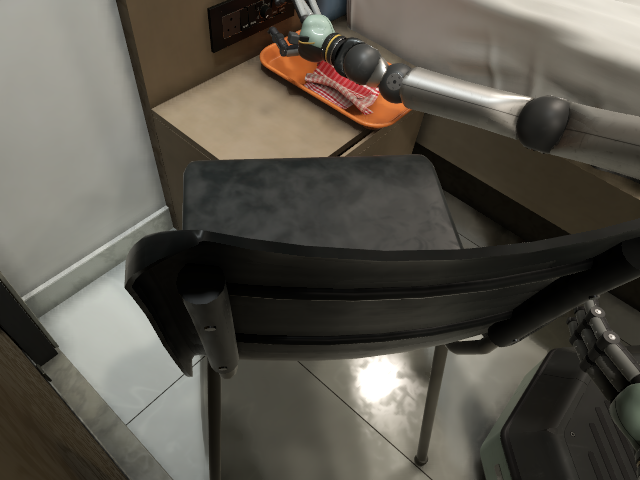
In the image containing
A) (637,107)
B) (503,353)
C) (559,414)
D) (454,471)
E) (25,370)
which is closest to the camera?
(25,370)

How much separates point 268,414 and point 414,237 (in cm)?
51.9

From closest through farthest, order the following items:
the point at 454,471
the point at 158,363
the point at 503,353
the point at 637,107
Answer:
the point at 637,107 → the point at 454,471 → the point at 158,363 → the point at 503,353

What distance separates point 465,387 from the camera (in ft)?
3.55

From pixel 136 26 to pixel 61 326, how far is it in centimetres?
67.9

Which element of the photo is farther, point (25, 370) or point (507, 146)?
point (507, 146)

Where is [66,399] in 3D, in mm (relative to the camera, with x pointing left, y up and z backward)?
(524, -329, -985)

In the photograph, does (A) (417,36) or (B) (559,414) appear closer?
(B) (559,414)

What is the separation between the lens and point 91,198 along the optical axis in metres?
1.02

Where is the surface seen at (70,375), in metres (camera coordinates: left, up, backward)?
(0.531, -0.289, -1.016)

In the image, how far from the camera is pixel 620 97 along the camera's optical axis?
2.937 feet

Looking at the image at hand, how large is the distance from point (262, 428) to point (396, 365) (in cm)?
33.2

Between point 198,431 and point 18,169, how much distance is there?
0.61m

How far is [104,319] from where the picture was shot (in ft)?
3.63

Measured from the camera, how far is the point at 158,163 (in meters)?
1.10

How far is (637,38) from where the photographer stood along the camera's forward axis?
91.0cm

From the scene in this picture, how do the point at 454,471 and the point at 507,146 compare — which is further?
the point at 507,146

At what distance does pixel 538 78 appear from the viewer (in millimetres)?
979

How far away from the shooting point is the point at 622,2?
99.5 cm

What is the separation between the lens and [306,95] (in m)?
1.04

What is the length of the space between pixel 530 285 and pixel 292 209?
437mm

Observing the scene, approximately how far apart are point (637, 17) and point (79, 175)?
46.43 inches

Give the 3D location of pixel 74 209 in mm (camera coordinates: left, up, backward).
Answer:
(518, 64, -1007)
